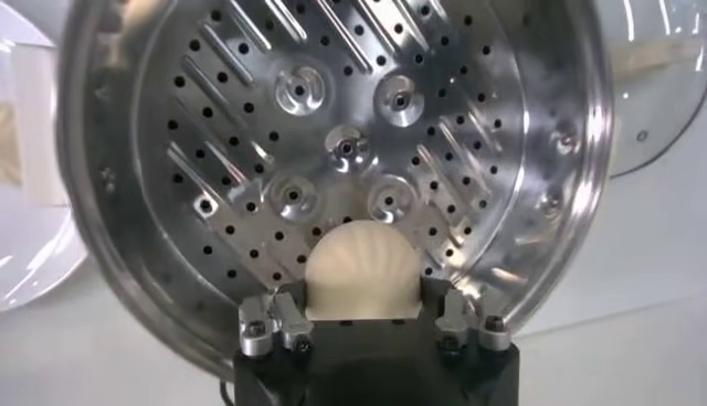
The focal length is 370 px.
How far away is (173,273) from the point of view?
0.243 metres

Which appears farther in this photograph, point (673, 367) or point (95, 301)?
point (673, 367)

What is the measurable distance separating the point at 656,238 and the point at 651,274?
57 millimetres

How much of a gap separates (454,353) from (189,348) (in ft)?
0.477

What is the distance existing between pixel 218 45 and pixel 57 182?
0.122 metres

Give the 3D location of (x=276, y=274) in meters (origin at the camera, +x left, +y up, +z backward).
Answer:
(0.060, -0.049, -0.278)

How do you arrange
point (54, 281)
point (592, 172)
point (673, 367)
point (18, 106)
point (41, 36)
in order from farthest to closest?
point (673, 367) → point (54, 281) → point (41, 36) → point (592, 172) → point (18, 106)

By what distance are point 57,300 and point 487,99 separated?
0.477m

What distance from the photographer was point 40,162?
0.190 metres

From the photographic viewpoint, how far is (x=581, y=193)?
225 millimetres

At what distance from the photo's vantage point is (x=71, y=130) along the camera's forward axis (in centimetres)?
17.0

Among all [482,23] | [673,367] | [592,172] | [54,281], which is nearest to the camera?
[592,172]

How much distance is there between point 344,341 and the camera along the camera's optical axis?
0.155 meters

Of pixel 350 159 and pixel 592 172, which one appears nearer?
pixel 592 172

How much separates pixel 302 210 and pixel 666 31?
50.7 cm

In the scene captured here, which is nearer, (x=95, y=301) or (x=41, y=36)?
(x=41, y=36)

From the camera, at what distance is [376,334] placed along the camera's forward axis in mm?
161

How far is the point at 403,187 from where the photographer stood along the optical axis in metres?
0.277

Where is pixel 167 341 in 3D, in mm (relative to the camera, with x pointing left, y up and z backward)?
(103, -72, -197)

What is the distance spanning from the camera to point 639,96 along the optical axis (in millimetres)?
442

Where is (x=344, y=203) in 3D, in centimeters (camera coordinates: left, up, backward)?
(0.9, 0.4, -27.2)

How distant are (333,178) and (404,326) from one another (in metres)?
0.131

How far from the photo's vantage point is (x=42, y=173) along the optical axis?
192 mm
